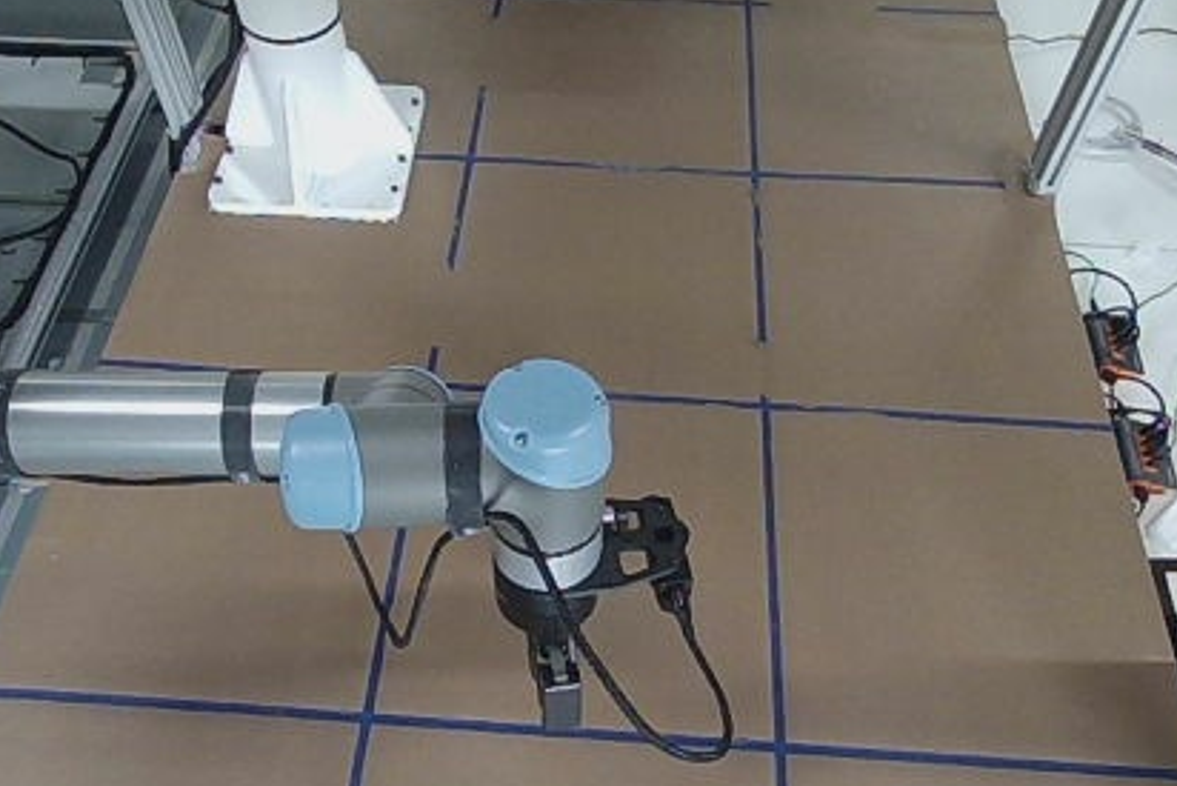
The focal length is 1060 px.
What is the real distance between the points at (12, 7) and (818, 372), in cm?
294.3
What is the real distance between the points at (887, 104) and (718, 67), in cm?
25.8
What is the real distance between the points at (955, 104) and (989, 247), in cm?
29.2
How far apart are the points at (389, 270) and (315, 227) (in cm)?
13.1
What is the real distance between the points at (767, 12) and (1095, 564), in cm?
102.0
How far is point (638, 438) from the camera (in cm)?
120.9
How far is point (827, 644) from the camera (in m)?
1.067
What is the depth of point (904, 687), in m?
1.041
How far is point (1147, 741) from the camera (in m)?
1.009
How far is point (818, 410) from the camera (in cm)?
123.6
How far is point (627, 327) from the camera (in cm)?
130.8
